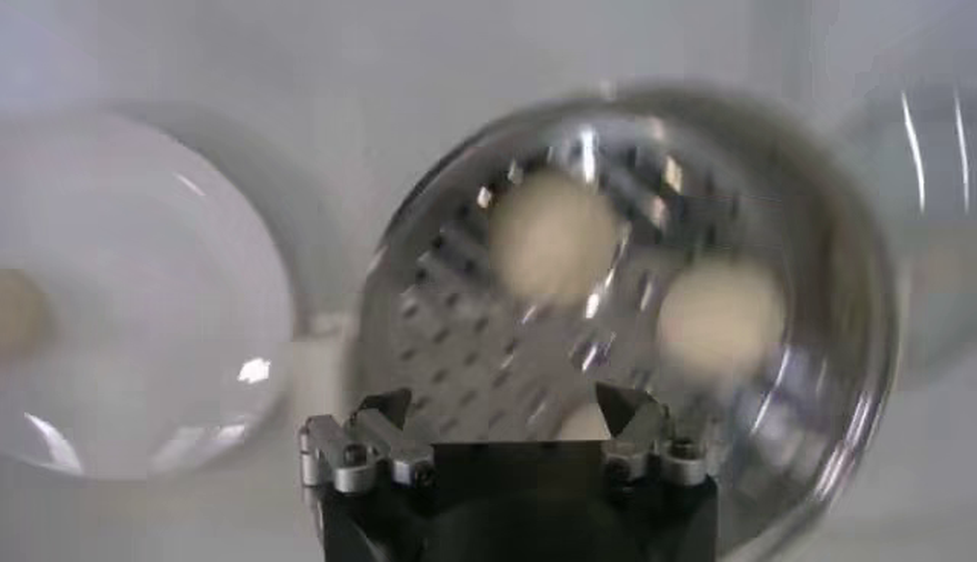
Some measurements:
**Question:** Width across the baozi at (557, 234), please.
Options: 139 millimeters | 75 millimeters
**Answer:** 75 millimeters

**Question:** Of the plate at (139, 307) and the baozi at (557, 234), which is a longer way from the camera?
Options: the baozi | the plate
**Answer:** the plate

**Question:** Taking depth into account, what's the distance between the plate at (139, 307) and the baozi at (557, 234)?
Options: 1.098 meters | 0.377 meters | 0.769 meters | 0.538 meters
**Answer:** 0.377 meters

